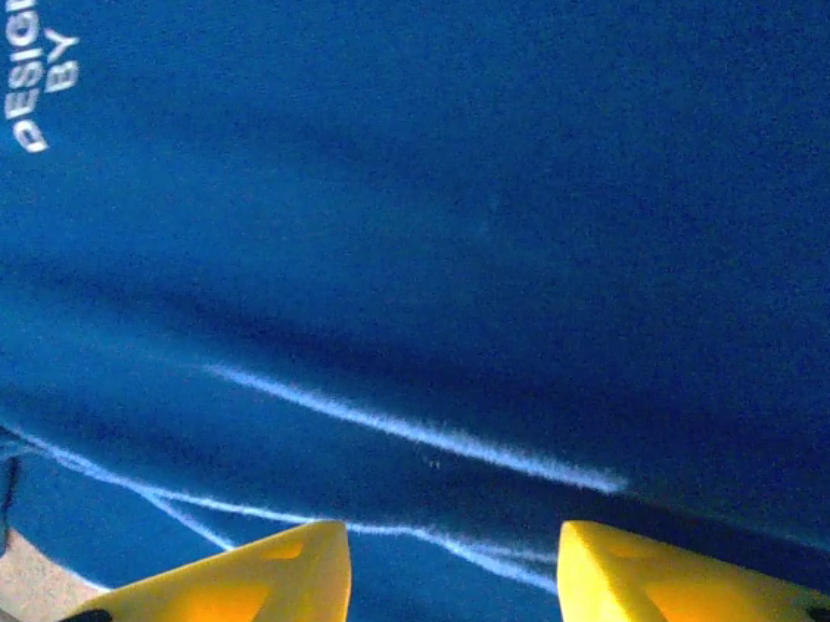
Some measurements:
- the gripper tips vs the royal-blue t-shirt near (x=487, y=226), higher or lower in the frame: lower
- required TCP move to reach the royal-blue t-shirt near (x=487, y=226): 0.005m to the right, 0.046m up and 0.024m forward
